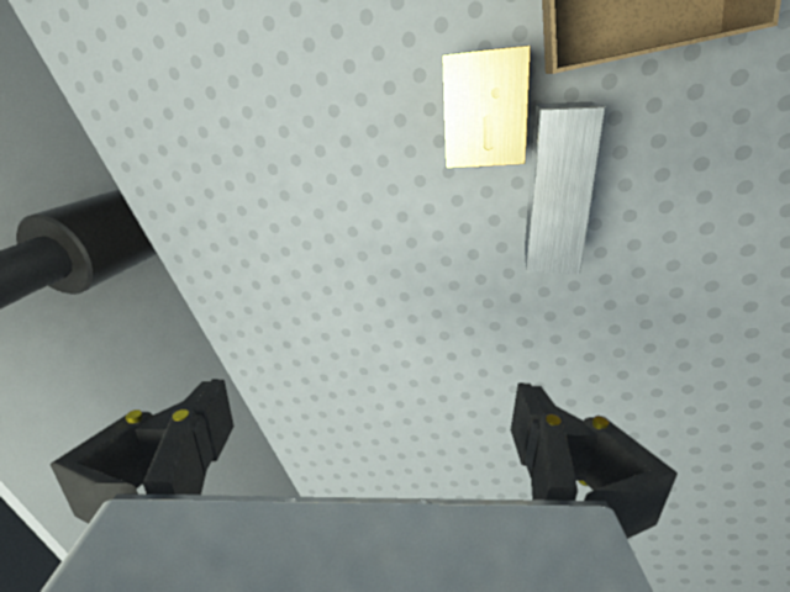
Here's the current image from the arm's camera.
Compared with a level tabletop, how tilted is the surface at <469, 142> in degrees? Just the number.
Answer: 0
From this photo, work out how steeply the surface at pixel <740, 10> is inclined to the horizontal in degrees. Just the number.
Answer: 90
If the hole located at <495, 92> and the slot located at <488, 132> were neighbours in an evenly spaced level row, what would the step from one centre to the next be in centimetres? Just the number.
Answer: 2.3
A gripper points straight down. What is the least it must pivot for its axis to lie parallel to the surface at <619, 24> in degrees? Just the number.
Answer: 90
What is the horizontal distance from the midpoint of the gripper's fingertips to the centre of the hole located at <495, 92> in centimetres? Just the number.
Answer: 10.5
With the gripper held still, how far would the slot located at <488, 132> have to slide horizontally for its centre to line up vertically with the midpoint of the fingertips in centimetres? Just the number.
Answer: 8.3
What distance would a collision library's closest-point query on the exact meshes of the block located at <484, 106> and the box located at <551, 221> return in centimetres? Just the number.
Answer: 0.7
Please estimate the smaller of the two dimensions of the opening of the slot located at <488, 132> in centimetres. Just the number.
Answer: 0.6
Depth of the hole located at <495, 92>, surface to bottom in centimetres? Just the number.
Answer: 0.5
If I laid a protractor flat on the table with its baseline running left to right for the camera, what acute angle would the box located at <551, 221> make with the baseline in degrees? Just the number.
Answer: 87
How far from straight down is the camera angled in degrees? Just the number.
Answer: 30
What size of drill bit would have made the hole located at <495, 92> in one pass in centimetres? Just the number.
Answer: 0.6
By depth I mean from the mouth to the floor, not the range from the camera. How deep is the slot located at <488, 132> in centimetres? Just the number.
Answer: 0.5
